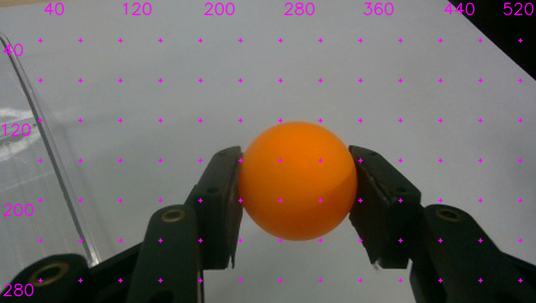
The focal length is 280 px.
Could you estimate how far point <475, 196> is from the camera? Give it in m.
0.271 m.
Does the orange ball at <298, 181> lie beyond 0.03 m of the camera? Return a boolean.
True
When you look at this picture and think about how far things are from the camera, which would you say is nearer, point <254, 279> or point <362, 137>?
Point <254, 279>.
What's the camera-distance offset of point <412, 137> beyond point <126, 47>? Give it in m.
0.049 m.
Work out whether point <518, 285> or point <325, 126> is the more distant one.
Point <325, 126>.
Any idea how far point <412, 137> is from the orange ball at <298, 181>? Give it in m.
0.258 m.
